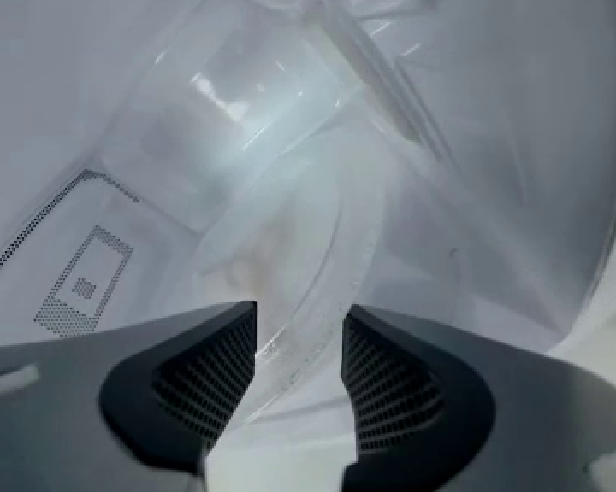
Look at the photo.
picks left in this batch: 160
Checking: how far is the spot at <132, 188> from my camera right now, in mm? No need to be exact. 290
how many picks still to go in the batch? There are 160 picks left in the batch.
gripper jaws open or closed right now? The jaws are open, with a clear gap between the two fingertips.
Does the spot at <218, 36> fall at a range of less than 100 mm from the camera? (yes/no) No.
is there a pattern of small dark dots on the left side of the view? Yes, small dark dots form a pattern on the left side.
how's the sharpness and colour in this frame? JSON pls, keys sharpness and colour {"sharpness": "soft, hazy", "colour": "mostly washed-out grey and white"}
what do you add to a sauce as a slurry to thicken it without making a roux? Cornstarch mixed with cold water
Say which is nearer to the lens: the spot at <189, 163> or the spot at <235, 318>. spot at <235, 318>
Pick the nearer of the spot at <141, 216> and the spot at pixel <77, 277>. spot at pixel <77, 277>
